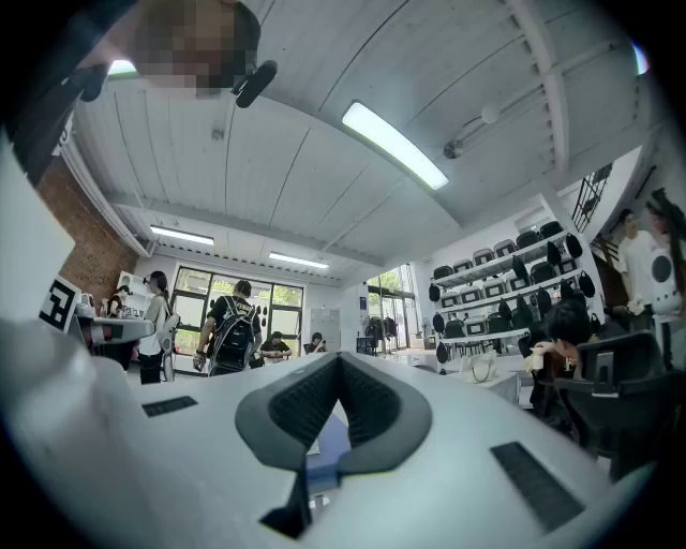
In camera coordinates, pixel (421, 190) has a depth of 1.710 metres.
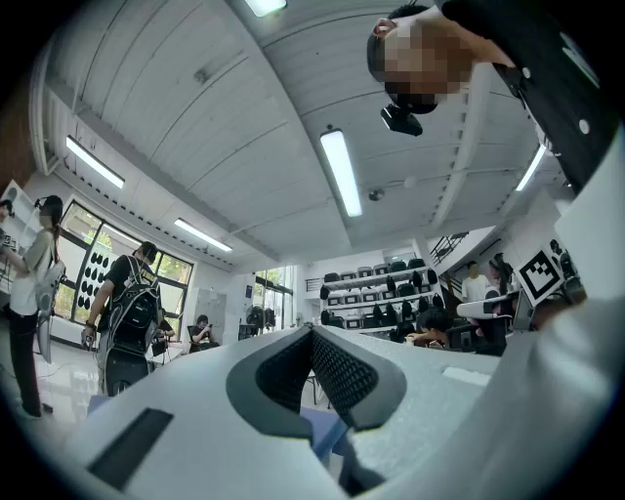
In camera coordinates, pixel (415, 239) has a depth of 2.806 metres.
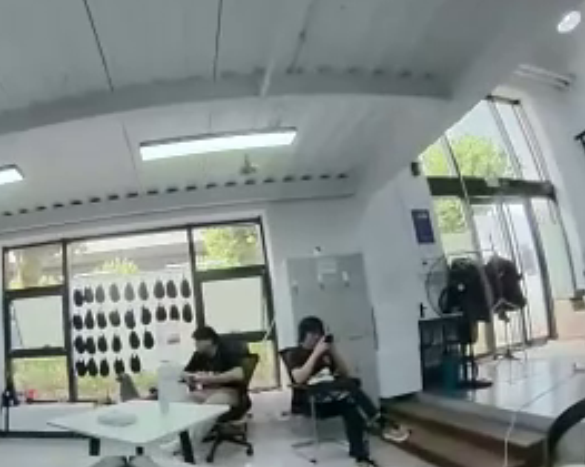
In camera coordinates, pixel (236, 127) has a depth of 3.158 metres.
